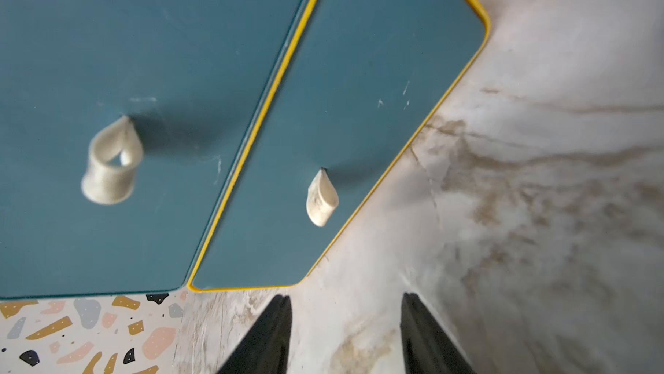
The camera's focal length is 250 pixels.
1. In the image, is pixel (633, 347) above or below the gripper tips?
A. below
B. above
A
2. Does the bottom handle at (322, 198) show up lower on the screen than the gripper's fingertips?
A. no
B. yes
A
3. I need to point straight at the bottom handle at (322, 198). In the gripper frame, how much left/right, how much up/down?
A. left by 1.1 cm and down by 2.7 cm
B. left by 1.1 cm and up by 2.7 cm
B
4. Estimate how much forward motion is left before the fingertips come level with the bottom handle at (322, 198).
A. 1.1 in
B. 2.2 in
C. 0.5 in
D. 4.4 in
A
